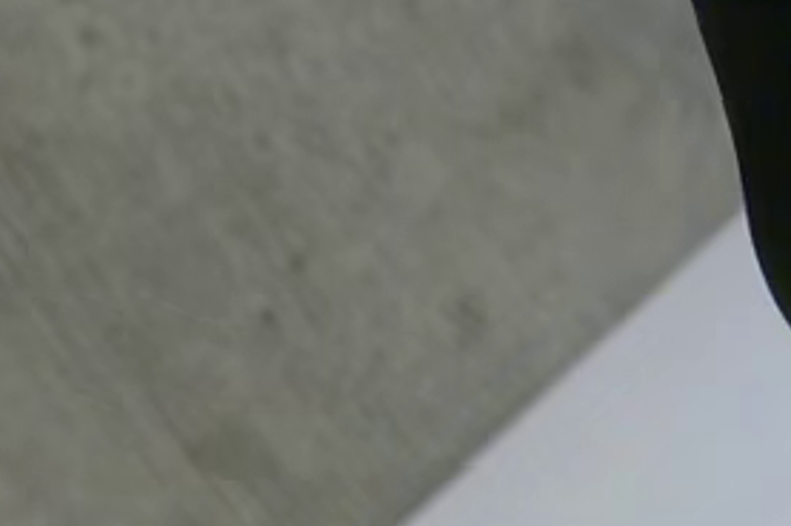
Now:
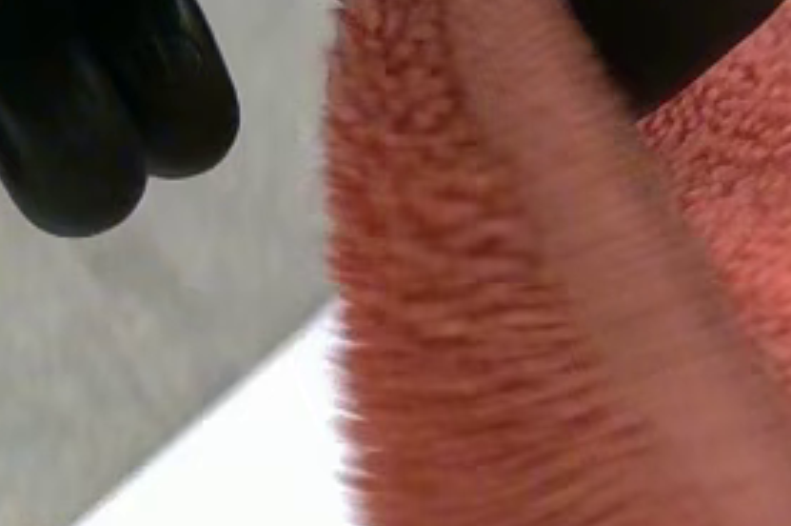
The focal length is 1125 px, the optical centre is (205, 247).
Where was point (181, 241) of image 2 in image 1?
[282, 426]
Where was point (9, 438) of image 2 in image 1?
out of view
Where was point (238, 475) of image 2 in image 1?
out of view
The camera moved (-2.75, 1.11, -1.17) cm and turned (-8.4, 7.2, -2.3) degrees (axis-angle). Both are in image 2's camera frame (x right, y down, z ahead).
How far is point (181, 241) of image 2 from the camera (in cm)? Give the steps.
Same point in image 1: (282, 426)
Lens distortion: small
With the camera's turn undone = (282, 426) rotated by (8.4, -7.2, 2.3) degrees = (136, 259)
Disparity in x = 136 - 181 = -45 px
Pixels from centre = 136 - 205 = -69 px
Depth = (focal length * move right - pixels from centre * move ahead) / disparity = (1125 * (-2.75) - (-69) * (-1.17)) / (-45) = (-3093.75 - 80.73) / (-45) = -3174.48 / (-45) = 70.5 cm
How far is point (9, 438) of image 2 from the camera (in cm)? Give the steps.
Same point in image 1: out of view, so can't triangulate
Estimated depth: about 65.6 cm
